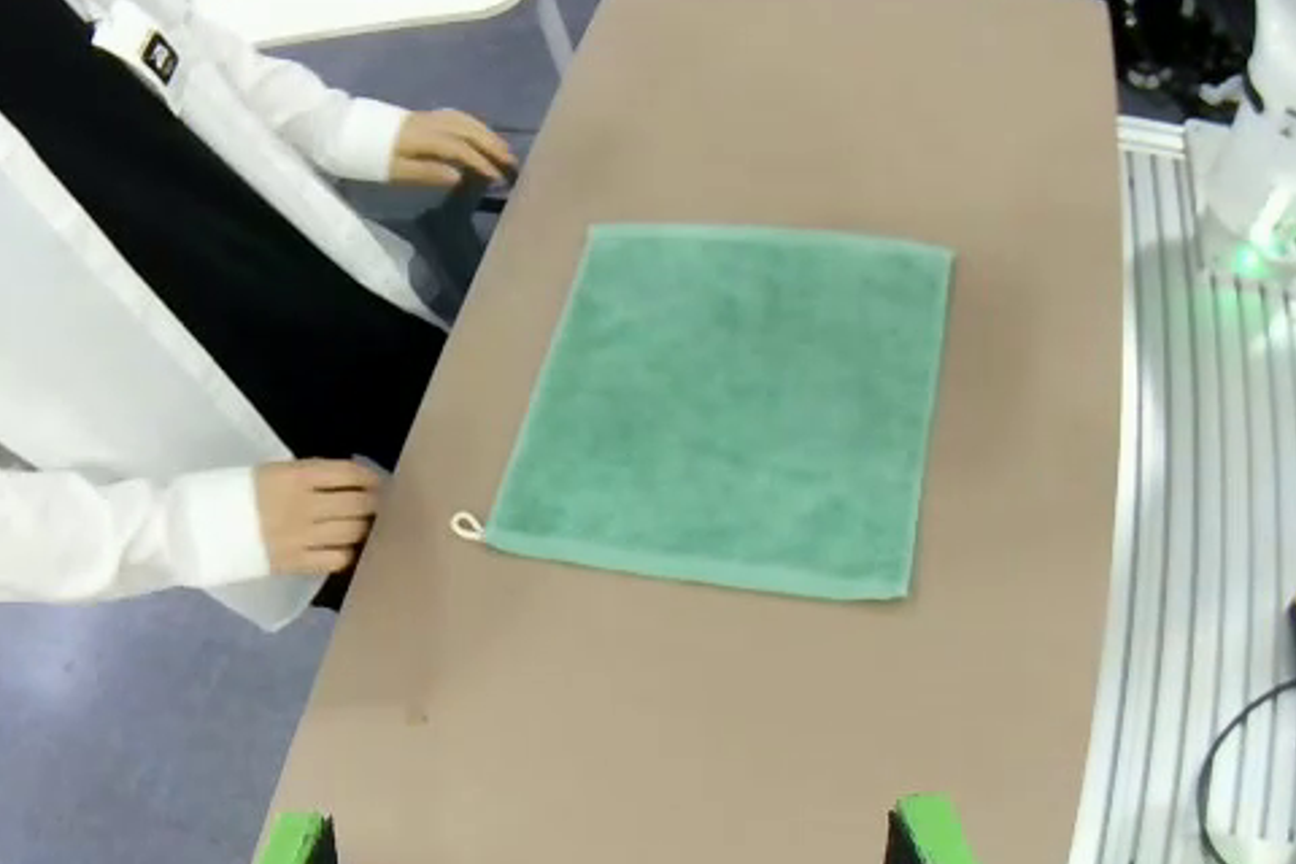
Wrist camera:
estimated depth of the mint green towel - 79.6 cm.
breadth of the mint green towel - 33.3 cm.
